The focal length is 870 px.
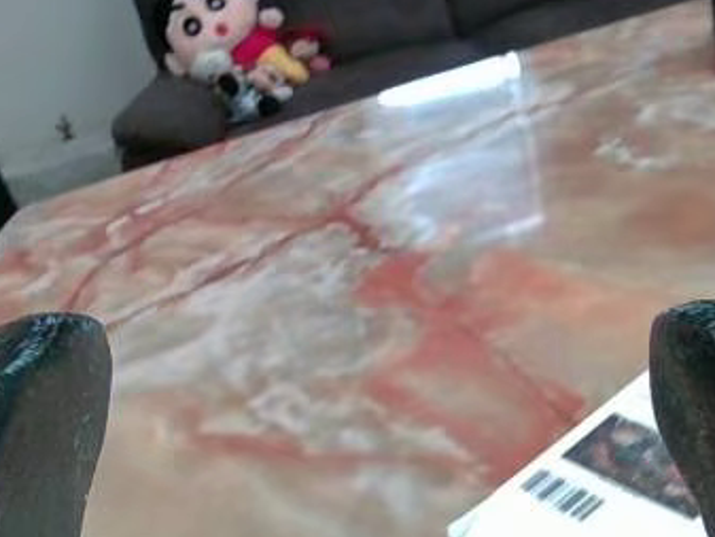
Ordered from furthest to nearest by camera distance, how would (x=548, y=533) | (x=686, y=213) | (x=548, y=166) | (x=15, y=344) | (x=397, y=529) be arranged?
(x=548, y=166), (x=686, y=213), (x=397, y=529), (x=548, y=533), (x=15, y=344)

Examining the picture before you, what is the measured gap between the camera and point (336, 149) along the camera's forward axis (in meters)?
0.768

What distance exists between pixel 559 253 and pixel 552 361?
0.345 ft

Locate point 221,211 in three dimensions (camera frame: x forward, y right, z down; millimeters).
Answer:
(707, -114, -47)

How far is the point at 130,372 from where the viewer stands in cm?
49.9

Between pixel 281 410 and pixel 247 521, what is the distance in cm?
7.5

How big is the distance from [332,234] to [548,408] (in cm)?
26.4

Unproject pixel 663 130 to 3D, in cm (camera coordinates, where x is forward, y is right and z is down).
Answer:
(60.0, 20.7, -9.4)

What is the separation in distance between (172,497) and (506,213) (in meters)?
0.281

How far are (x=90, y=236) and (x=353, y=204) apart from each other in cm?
25.9

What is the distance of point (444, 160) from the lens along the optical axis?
66.6 centimetres

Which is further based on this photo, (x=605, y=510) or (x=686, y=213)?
(x=686, y=213)

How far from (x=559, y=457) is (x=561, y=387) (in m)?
0.084

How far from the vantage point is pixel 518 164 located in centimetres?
61.5

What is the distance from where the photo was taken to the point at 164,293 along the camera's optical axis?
0.588 metres

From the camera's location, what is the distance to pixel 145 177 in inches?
34.23

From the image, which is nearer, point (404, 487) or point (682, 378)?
point (682, 378)

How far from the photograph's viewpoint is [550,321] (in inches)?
16.73

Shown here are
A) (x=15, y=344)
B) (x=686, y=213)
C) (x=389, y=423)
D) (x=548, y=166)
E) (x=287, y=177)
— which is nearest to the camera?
(x=15, y=344)

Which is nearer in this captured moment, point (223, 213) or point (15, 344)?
point (15, 344)

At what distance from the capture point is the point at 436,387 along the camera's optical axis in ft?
1.322

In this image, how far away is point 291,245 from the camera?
23.58 inches

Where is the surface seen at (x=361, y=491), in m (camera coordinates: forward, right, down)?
(0.351, 0.001, 0.091)
